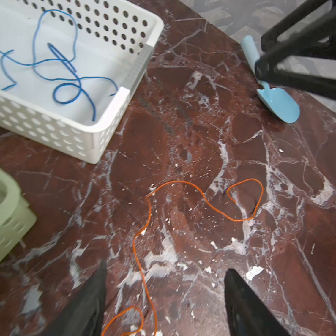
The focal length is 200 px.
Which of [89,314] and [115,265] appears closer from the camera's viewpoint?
[89,314]

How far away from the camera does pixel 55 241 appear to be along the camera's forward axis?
210 millimetres

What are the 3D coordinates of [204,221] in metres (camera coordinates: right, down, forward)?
(0.047, 0.065, 0.262)

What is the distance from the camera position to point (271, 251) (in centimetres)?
27.0

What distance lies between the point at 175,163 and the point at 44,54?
25.3cm

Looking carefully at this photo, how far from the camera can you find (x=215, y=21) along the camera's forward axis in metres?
0.535

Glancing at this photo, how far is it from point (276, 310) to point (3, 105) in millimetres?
365

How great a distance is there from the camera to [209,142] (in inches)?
12.58

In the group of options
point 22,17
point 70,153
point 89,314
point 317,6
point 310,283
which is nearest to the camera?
point 89,314

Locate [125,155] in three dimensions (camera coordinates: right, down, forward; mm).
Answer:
(-59, -16, 272)

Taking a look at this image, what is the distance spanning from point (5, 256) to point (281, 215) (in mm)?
342

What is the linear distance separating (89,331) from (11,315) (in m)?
0.164

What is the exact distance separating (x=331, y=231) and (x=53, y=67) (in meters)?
0.480

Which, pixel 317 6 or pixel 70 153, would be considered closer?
pixel 317 6

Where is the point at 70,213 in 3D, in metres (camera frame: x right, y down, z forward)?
(-0.110, 0.048, 0.225)

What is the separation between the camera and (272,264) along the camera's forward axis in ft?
0.863

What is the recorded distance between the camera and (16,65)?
0.922 ft

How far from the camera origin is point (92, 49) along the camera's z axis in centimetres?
33.1

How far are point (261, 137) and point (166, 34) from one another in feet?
0.890

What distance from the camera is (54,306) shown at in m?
0.189

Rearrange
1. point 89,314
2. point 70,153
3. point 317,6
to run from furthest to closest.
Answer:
1. point 70,153
2. point 317,6
3. point 89,314

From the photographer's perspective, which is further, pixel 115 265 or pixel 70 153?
pixel 70 153

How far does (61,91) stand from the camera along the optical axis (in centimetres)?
28.4
